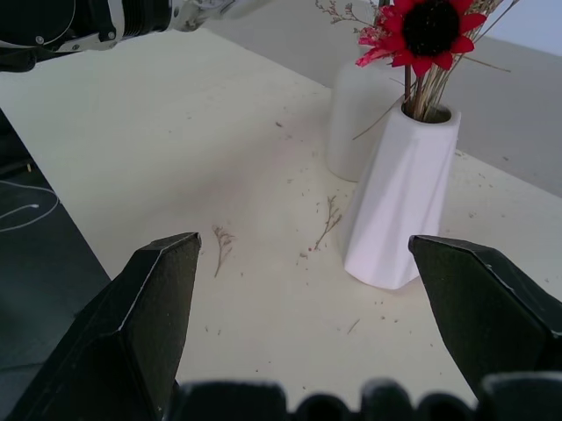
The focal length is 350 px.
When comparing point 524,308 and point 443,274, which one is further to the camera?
point 443,274

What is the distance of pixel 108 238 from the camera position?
0.33 meters

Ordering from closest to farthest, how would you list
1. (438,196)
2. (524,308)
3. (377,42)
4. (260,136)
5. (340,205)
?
1. (524,308)
2. (377,42)
3. (438,196)
4. (340,205)
5. (260,136)

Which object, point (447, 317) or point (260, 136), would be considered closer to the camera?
point (447, 317)

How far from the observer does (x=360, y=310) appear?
27.5cm

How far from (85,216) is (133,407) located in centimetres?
33.8

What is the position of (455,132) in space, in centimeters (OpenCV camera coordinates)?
(11.0, -4.8, 21.2)

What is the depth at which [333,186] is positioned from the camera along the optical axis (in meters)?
0.38

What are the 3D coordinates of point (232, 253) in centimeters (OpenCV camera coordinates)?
(-4.1, 3.9, 31.9)

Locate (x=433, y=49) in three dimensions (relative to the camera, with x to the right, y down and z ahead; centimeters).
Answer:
(8.0, -8.2, 17.6)

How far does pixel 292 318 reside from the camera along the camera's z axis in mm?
272

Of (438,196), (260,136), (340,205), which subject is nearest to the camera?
(438,196)

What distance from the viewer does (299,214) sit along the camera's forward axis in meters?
0.35

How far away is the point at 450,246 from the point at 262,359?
0.655ft

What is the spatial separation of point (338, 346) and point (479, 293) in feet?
0.66

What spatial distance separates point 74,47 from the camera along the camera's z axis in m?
0.23

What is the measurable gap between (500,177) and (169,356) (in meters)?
0.42

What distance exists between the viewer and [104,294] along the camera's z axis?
0.211 feet

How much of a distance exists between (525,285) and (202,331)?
23.8 centimetres

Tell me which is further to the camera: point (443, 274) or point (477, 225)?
point (477, 225)

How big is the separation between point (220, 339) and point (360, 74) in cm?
25.3

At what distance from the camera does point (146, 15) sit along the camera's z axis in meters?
0.26

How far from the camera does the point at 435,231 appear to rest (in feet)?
0.88
